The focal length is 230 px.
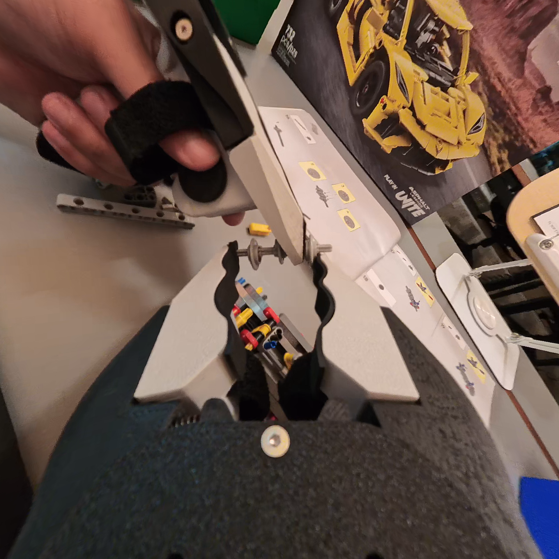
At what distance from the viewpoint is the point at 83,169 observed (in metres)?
0.135

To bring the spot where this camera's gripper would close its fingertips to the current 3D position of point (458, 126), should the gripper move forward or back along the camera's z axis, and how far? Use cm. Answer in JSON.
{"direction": "forward", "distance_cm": 17.0}

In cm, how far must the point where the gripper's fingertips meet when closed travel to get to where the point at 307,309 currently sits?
9.9

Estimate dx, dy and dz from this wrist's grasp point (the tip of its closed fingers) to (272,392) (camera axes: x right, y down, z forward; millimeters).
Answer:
(-4, 102, 26)

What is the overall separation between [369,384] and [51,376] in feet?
0.530

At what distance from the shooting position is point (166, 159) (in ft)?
0.375

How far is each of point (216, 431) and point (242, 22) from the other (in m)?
0.494

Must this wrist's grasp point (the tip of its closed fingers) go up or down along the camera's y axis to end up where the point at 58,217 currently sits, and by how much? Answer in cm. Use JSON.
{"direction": "up", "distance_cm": 2.6}

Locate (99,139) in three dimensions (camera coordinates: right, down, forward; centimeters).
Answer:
(-9.3, -7.2, 12.1)

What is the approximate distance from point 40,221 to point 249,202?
0.140m

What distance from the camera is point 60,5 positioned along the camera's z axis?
0.289 feet

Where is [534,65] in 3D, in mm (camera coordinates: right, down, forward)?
(286, -240, 263)

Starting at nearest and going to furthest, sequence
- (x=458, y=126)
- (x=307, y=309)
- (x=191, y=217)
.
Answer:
(x=191, y=217)
(x=307, y=309)
(x=458, y=126)

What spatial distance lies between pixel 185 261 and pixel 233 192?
94 mm

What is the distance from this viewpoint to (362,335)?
0.079 meters

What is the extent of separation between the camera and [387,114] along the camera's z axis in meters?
0.356

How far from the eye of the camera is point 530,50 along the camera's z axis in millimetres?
259

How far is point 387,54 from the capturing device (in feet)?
1.048

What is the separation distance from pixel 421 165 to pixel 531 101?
0.401ft

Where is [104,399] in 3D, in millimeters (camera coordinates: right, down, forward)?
(-46, 31, 61)

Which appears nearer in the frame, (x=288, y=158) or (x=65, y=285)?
(x=65, y=285)

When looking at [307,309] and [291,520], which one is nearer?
[291,520]

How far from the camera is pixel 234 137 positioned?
0.096m

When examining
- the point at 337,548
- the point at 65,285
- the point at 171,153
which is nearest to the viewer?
the point at 337,548

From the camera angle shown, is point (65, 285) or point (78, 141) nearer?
point (78, 141)

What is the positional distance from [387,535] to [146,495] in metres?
0.042

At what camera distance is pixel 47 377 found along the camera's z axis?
12.5 cm
